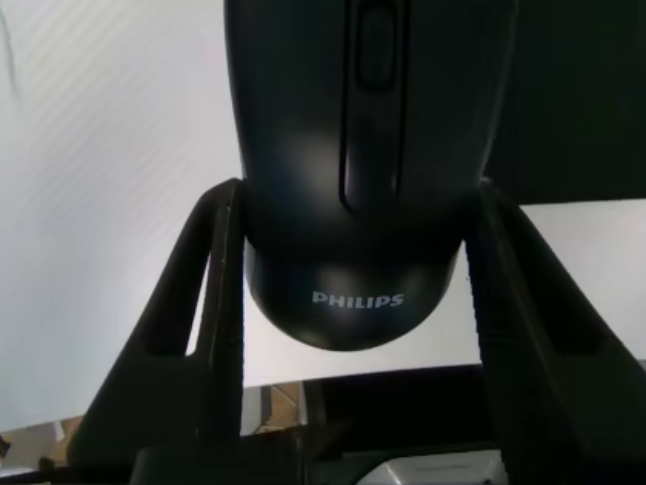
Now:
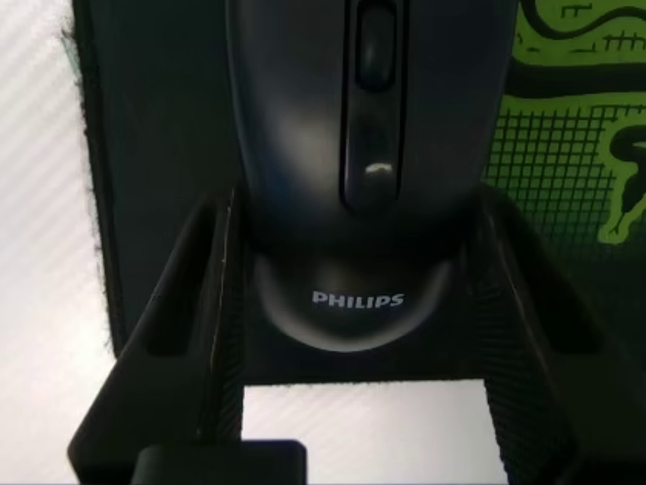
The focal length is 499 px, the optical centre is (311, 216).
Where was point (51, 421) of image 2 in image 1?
hidden
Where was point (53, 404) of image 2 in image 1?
hidden
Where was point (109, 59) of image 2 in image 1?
out of view
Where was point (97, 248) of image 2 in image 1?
hidden
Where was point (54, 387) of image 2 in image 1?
hidden
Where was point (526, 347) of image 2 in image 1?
on the gripper
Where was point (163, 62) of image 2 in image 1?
out of view
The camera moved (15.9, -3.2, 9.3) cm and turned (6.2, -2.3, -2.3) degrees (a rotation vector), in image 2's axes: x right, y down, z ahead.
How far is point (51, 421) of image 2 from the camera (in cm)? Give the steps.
Same point in image 1: hidden, so can't triangulate
Depth by eye ≈ 16.9 cm
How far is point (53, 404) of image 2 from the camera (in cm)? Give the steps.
Same point in image 1: hidden, so can't triangulate
Depth by eye ≈ 16.7 cm
